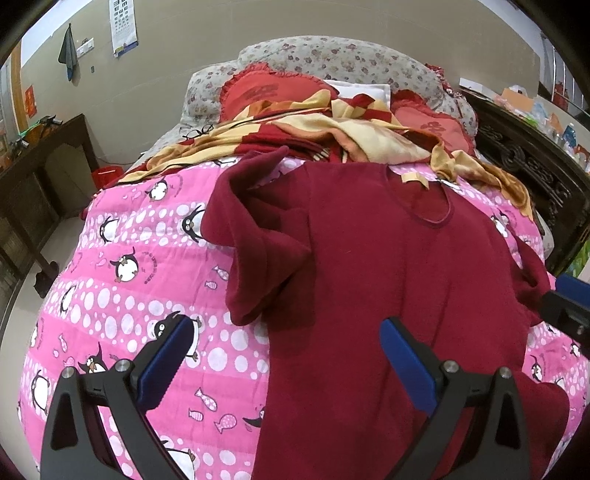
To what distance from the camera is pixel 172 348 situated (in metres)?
0.08

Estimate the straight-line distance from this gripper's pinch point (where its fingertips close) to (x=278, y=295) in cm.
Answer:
7.4

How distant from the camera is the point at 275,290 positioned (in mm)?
199

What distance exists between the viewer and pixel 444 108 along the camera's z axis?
2.164 feet

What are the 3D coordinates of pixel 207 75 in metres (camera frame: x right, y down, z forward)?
(-0.304, -0.697, 0.651)

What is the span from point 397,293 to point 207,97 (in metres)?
0.90

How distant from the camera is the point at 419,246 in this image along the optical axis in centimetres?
21.4

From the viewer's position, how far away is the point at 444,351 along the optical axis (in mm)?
165

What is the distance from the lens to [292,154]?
330 millimetres

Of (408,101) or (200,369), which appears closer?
(200,369)

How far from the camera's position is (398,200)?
0.24 meters

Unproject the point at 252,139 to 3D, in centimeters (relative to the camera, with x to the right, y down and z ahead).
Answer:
(-5.3, -18.1, 32.6)

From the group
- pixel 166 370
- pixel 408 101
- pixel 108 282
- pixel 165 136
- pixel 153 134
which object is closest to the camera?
pixel 166 370

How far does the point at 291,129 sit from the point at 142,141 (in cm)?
124.4

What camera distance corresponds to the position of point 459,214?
0.778ft

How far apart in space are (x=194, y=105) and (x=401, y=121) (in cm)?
79.7

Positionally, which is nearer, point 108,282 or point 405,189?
point 108,282

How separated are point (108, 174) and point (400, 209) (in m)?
1.60

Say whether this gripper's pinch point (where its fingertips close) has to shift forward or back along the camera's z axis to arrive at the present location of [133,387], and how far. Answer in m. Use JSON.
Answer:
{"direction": "back", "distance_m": 0.075}

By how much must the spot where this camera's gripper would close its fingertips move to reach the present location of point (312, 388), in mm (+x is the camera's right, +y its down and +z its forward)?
(22, 74, 26)

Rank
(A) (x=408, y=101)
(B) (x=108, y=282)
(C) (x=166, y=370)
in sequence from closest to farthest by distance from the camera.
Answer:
1. (C) (x=166, y=370)
2. (B) (x=108, y=282)
3. (A) (x=408, y=101)

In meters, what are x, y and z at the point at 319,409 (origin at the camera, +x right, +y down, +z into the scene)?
(0.027, 0.122, 0.144)

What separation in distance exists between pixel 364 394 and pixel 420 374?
0.10 metres

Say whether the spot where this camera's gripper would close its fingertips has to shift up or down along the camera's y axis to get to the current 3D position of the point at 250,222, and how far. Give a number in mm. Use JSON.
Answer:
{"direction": "up", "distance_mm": 54}

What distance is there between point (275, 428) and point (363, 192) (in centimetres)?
26.5

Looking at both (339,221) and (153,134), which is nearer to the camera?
(339,221)

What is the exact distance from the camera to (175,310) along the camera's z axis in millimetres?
211
